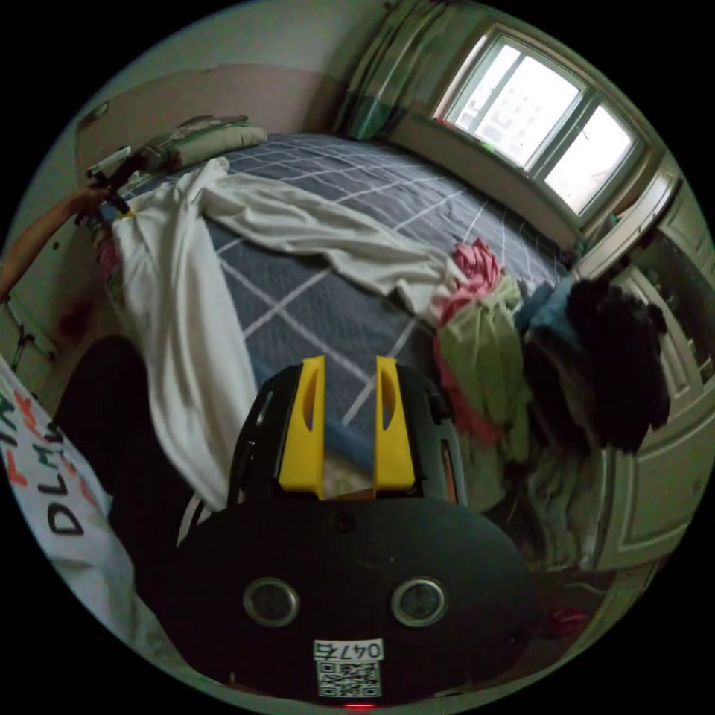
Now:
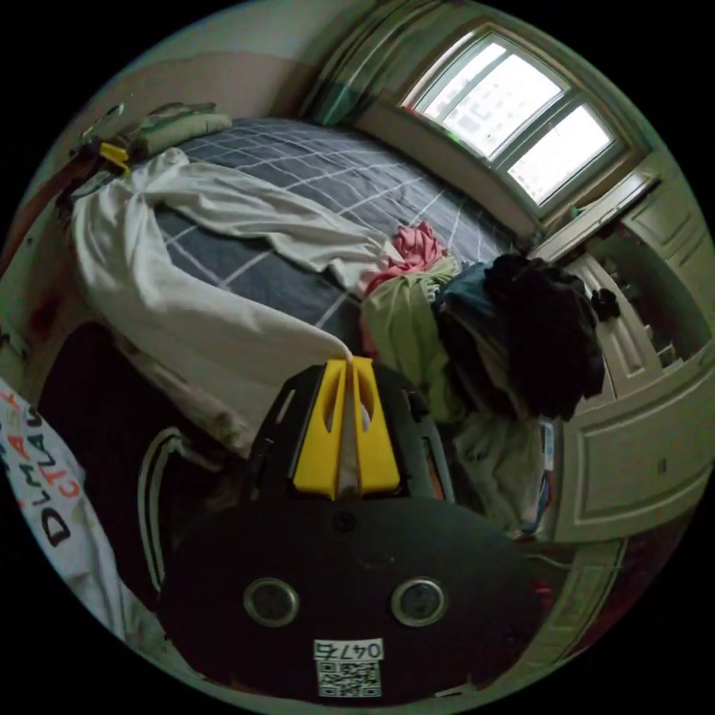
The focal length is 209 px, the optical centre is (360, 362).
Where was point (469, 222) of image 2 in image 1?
[514, 236]
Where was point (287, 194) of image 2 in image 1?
[337, 207]
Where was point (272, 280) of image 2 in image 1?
[334, 303]
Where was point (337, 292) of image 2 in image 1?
[405, 317]
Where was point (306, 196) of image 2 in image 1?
[358, 210]
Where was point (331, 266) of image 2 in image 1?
[397, 288]
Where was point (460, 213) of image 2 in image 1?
[504, 226]
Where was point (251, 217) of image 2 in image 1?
[303, 232]
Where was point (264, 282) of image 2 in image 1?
[326, 306]
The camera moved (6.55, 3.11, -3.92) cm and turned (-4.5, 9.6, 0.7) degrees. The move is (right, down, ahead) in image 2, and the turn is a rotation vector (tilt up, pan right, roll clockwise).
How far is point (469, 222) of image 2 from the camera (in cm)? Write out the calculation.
Match in image 1: (514, 236)
Lens distortion: too large to triangulate
Depth by eye ≈ 104.5 cm
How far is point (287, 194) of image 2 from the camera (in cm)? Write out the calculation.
Match in image 1: (337, 207)
Lens distortion: too large to triangulate
Depth by eye ≈ 42.0 cm
